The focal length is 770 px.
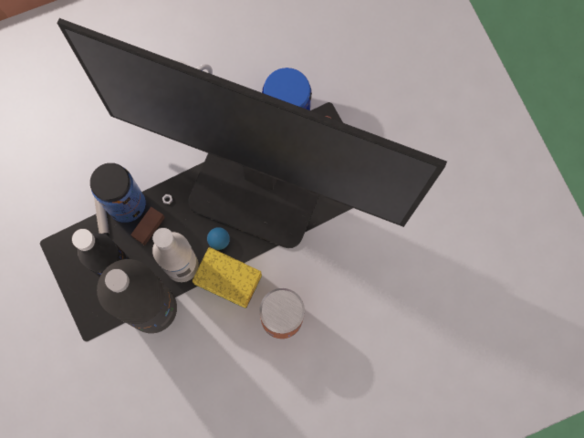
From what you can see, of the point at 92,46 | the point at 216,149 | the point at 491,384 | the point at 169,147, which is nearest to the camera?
the point at 92,46

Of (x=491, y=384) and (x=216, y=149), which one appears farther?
(x=491, y=384)

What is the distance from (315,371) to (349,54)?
0.605m

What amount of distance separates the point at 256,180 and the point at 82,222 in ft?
1.067

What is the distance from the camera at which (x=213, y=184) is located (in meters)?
1.403

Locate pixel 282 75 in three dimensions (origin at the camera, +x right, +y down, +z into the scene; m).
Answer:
(-0.017, -0.250, 1.337)

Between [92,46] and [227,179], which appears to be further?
[227,179]

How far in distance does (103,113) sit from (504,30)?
125.1 cm

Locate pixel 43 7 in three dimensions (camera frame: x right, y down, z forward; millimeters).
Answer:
(-483, -410, 1494)

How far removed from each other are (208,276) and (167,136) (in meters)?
0.251

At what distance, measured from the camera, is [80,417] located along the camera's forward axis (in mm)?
1311

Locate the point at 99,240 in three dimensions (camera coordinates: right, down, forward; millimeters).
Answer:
(-301, 33, 1198)

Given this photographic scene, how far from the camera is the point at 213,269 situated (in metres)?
1.337

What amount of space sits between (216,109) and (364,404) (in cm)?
58.3

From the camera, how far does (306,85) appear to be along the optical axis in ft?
4.374

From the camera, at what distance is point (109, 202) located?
4.140 ft

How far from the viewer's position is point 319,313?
136.1 centimetres

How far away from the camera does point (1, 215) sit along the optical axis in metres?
1.393

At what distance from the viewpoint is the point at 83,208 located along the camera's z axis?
139.9 cm

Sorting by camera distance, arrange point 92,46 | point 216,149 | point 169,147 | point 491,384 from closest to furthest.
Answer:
point 92,46
point 216,149
point 491,384
point 169,147

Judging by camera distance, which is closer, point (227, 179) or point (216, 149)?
point (216, 149)

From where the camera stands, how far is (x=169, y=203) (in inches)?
54.90

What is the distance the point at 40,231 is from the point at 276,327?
47.8 cm
